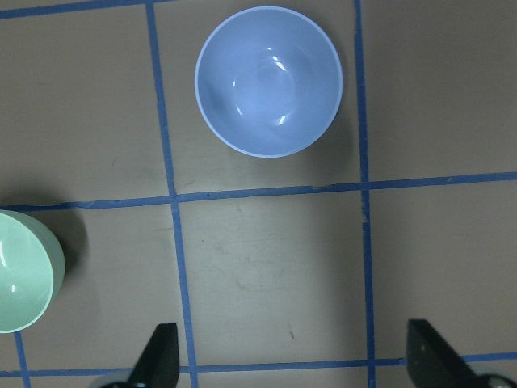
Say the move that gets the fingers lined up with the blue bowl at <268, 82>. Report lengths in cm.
left by 0.6, then up by 15.6
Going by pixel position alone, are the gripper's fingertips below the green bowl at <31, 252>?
yes
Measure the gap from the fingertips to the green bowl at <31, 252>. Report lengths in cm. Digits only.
44.8
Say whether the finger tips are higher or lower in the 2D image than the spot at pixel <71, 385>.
higher
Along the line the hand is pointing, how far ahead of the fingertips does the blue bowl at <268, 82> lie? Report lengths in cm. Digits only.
29.4
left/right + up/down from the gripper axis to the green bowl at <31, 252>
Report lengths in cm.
left by 31.2, then down by 5.3
